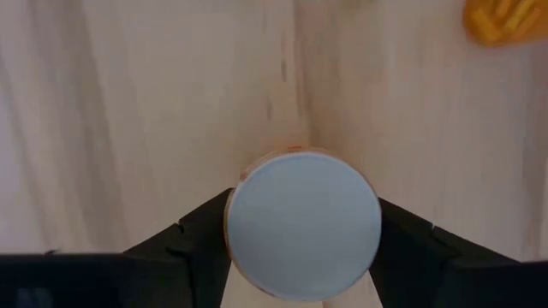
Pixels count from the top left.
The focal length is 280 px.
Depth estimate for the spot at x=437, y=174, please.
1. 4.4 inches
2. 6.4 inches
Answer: 2.
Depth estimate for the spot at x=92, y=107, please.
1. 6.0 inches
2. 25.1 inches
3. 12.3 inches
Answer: 1.
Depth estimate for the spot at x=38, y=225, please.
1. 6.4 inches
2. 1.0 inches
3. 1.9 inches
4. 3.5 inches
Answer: 1.
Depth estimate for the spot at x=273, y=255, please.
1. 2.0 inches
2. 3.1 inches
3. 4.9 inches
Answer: 2.
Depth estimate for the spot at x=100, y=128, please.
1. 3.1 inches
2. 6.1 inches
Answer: 2.
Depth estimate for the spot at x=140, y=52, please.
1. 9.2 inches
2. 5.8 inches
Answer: 2.
